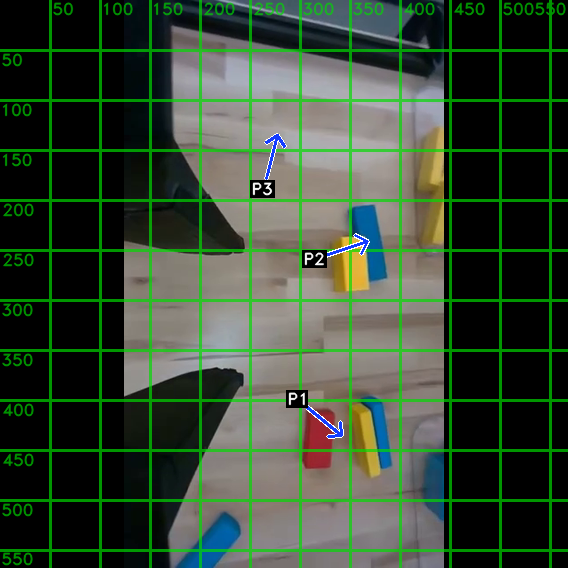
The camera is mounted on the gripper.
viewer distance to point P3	0.333 m
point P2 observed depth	0.340 m
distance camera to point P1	0.342 m
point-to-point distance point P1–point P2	0.233 m
